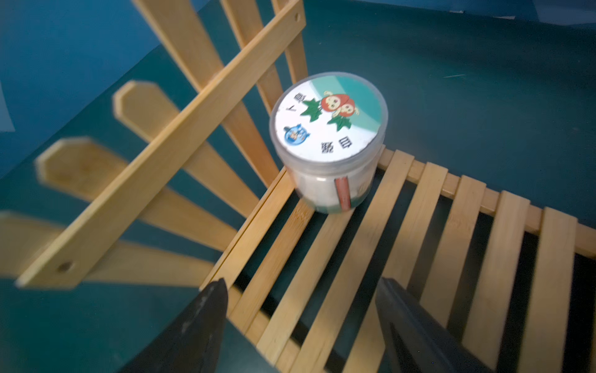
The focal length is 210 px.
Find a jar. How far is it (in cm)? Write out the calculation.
Position in the image: (327, 122)
Edge pixels: (269, 129), (380, 152)
Size in pixels = sqrt((380 - 269)^2 + (152 - 129)^2) = 113 px
Physical size ≈ 7.7 cm
Distance = focal length * physical size / size in pixels = 210 * 7.7 / 113 = 14.3 cm
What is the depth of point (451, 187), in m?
0.199
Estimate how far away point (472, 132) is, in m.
0.237
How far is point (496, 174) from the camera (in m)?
0.212
